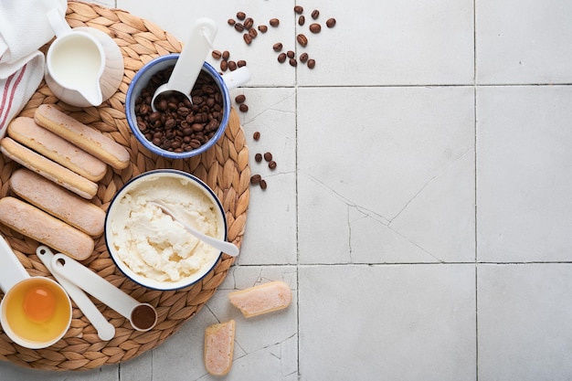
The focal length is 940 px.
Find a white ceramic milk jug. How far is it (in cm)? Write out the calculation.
Pixel: (82, 64)
Edge pixels: (52, 10), (102, 100)
Size in pixels = √((102 − 52)² + (100 − 10)²) = 103 px
Actual size ≈ 10.4 cm
Depth = focal length × actual size ÷ size in pixels = 940 × 10.4 ÷ 103 = 94.9 cm
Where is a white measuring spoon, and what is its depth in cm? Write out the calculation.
Pixel: (106, 292)
Edge pixels: (53, 258), (154, 324)
Size in pixels = √((154 − 53)² + (324 − 258)²) = 121 px
Actual size ≈ 12.8 cm
Depth = focal length × actual size ÷ size in pixels = 940 × 12.8 ÷ 121 = 99.4 cm
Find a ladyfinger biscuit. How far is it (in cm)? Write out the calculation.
Pixel: (56, 148)
Edge pixels: (10, 122), (104, 174)
Size in pixels = √((104 − 10)² + (174 − 122)²) = 107 px
Actual size ≈ 11.0 cm
Depth = focal length × actual size ÷ size in pixels = 940 × 11.0 ÷ 107 = 96.6 cm
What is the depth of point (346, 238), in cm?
106.1
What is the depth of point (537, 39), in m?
1.073
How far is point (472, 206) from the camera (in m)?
1.072
